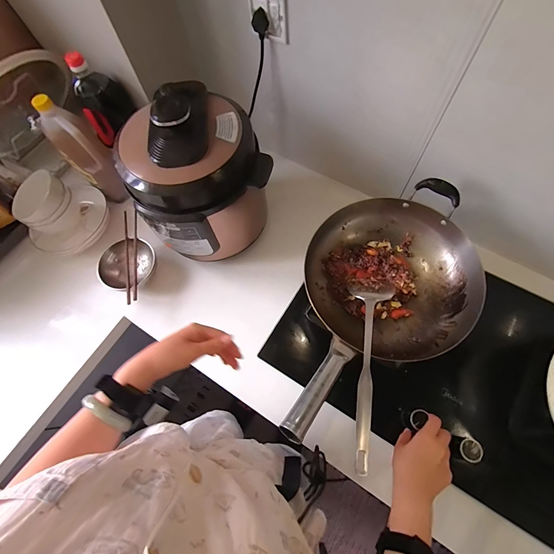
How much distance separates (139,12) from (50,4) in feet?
1.246

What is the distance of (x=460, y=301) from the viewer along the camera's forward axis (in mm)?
585

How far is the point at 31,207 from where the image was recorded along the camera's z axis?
0.701 meters

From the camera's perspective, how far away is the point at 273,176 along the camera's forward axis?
0.824 m

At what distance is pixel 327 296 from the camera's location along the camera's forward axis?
624 mm

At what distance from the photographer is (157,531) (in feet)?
0.714

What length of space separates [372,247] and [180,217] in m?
0.392

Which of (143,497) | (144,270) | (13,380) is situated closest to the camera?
(143,497)

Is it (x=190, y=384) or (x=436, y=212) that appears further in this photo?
(x=190, y=384)

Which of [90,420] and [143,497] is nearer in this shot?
[143,497]

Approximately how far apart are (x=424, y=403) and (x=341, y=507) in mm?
853

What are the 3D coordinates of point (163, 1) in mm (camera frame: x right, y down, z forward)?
(-256, -623, 689)

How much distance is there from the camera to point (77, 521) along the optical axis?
0.207 meters

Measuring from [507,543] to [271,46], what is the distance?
38.95 inches

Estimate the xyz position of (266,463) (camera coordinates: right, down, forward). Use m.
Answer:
(-0.016, 0.297, 0.486)

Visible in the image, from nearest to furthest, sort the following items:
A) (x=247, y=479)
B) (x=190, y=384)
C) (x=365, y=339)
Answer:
(x=247, y=479), (x=365, y=339), (x=190, y=384)

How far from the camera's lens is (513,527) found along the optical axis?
51.4cm

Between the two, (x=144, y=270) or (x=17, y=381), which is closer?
(x=144, y=270)

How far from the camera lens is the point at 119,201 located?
2.801 feet

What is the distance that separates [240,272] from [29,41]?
853 mm

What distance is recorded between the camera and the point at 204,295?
0.763 m

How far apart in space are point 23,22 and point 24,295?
2.390 feet

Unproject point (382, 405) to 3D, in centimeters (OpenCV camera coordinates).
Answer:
(25.1, 30.5, 72.8)
